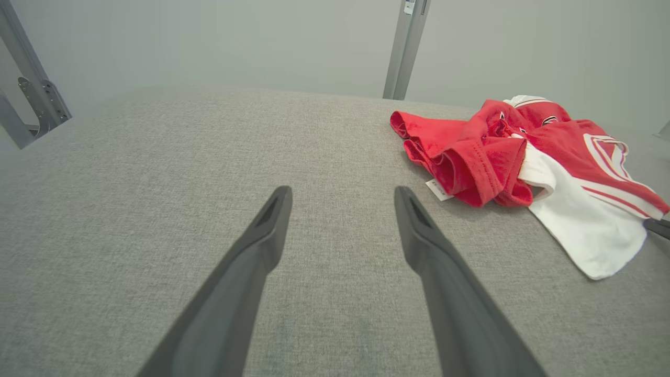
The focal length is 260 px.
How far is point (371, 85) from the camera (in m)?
0.732
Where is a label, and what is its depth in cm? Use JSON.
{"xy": [433, 185], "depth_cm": 24.8}
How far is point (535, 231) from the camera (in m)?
0.216
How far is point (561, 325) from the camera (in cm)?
16.3
